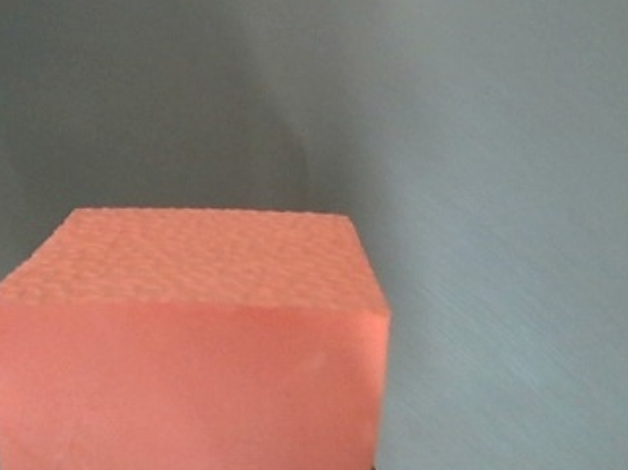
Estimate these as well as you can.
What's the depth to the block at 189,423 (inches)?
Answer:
4.3 inches.
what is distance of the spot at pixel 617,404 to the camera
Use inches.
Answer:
8.5 inches.
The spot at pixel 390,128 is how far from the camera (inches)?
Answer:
7.9 inches.
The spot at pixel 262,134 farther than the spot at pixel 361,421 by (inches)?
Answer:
3.5 inches.
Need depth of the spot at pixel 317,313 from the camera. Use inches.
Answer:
4.2 inches.
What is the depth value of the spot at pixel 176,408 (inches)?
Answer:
4.2 inches.
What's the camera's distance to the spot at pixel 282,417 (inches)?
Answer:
4.3 inches.
